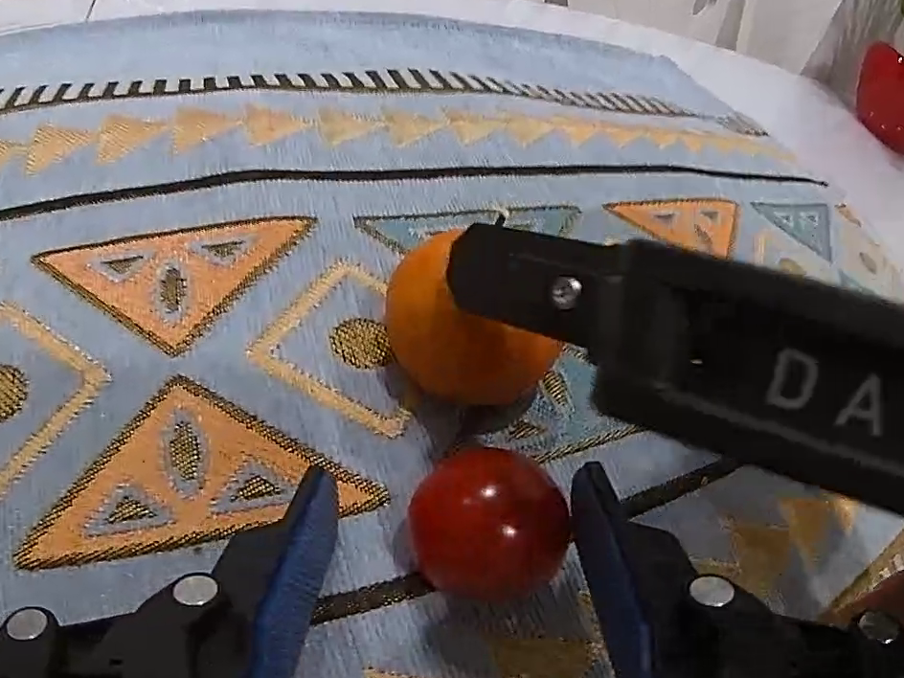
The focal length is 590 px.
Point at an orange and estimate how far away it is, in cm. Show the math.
Position in the image: (460, 356)
Endpoints: (399, 264), (518, 397)
Size in the image = √((518 − 399)² + (397 − 264)²) = 178 px
Actual size ≈ 4.4 cm
Distance = focal length × actual size ÷ size in the image = 590 × 4.4 ÷ 178 = 14.6 cm
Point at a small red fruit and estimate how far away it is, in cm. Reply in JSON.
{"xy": [486, 516], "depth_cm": 10.7}
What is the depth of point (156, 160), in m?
0.173
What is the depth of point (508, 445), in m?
0.151
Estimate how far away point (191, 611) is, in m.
0.070
